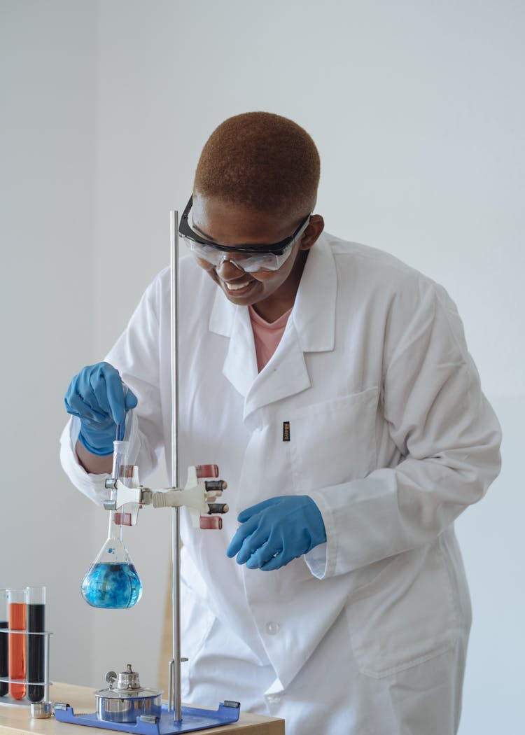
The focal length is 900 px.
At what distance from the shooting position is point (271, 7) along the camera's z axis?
3.21 m

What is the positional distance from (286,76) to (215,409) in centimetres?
185

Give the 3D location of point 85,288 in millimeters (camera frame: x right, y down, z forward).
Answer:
(-688, -309, 3494)

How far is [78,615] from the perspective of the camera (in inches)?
131

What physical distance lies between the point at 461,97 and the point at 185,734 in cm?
207

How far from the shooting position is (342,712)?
147 cm

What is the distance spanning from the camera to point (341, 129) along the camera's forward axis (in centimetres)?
294

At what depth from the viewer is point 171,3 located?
3516 mm

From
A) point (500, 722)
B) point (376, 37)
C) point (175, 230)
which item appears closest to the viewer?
point (175, 230)

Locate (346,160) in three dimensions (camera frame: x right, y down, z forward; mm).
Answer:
(272, -674, 2924)

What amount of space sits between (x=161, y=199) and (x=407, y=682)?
2.38 meters

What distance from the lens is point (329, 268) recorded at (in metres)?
1.67

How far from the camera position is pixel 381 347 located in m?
1.58

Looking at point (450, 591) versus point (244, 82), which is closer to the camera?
point (450, 591)

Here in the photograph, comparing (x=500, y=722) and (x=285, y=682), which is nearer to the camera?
(x=285, y=682)

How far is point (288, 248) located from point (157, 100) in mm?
2254

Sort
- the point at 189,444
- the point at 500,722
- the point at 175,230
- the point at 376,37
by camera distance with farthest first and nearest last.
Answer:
the point at 376,37, the point at 500,722, the point at 189,444, the point at 175,230

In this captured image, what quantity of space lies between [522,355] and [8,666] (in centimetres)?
162

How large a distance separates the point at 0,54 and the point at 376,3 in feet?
4.46

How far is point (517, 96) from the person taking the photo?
8.24 feet

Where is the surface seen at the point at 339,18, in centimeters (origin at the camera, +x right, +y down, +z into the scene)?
(25, -116, 298)

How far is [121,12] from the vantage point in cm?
363
